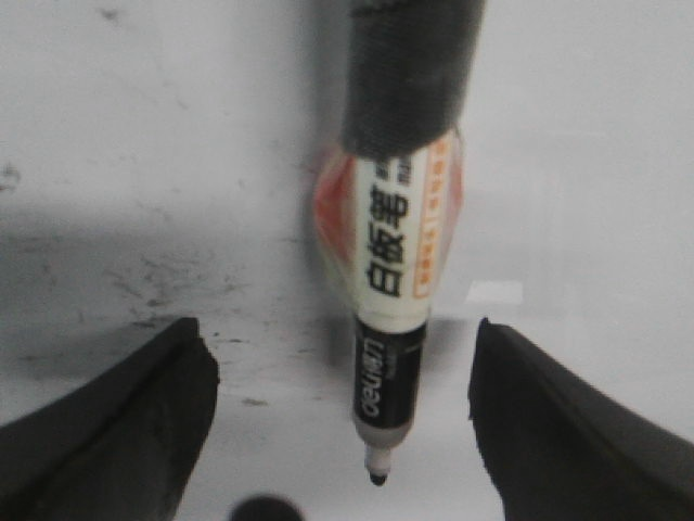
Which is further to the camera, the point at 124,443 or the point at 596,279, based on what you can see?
the point at 596,279

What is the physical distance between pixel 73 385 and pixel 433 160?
0.115 metres

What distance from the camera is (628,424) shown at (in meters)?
0.076

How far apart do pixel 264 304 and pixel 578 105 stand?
0.081 metres

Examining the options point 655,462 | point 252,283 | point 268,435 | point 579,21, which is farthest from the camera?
point 268,435

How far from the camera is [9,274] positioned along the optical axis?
0.394 ft

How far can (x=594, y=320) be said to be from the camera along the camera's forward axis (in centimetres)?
13.8

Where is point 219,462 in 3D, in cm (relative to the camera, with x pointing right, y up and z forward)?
(-3.8, -6.8, 16.0)

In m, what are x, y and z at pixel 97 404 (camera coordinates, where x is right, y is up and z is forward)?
(-0.037, -0.025, 0.080)

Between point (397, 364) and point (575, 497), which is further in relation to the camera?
point (397, 364)

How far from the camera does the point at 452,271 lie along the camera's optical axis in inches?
4.98

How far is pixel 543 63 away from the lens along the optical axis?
100 millimetres

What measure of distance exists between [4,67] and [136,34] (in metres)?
0.025

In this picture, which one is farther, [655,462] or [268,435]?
[268,435]

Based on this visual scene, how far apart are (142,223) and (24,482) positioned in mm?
63

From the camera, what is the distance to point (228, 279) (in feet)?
0.405

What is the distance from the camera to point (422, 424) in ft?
0.513

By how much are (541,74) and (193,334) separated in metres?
0.086

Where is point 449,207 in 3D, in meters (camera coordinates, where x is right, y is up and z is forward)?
(0.018, 0.005, 0.095)

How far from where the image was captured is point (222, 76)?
9.8 cm

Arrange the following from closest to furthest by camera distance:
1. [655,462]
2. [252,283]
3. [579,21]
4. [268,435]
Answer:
1. [655,462]
2. [579,21]
3. [252,283]
4. [268,435]

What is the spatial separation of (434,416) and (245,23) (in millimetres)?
116

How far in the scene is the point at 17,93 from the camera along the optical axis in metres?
0.098
